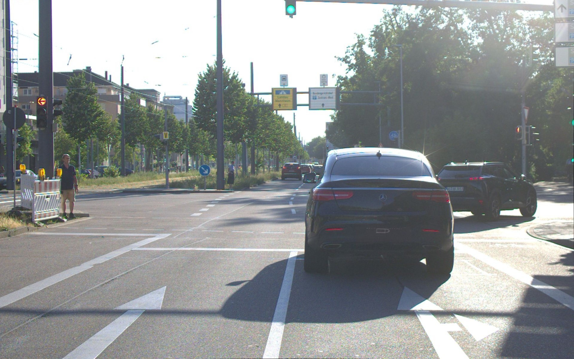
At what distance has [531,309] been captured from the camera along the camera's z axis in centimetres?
1085

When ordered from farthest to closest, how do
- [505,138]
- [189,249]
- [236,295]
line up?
1. [505,138]
2. [189,249]
3. [236,295]

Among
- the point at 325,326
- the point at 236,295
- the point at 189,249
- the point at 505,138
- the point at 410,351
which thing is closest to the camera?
the point at 410,351

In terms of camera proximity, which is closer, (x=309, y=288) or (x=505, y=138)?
(x=309, y=288)

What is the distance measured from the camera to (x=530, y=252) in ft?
58.8

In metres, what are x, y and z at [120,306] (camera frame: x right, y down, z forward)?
(-1.78, 1.39, 11.06)

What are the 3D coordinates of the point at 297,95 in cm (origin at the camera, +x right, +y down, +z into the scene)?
(96, -598, 7714)

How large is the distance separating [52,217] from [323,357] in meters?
17.6

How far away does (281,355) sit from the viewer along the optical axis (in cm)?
819

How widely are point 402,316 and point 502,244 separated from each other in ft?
32.5

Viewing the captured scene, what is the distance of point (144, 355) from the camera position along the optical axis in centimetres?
819

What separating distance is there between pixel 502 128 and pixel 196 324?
6328 cm

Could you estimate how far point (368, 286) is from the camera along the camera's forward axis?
41.7 feet

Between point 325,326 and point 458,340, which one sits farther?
point 325,326

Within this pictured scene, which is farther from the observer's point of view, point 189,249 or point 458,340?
point 189,249

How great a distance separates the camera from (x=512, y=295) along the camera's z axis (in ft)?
38.8

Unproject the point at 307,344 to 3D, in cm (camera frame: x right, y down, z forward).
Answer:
(19, 142, 873)

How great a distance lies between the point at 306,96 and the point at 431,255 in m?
64.2

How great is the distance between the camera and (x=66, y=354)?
8263 millimetres

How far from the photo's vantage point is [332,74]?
7721 centimetres

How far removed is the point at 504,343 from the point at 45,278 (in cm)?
679

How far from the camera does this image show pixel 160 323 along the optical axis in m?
9.62

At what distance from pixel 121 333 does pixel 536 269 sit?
25.4 ft
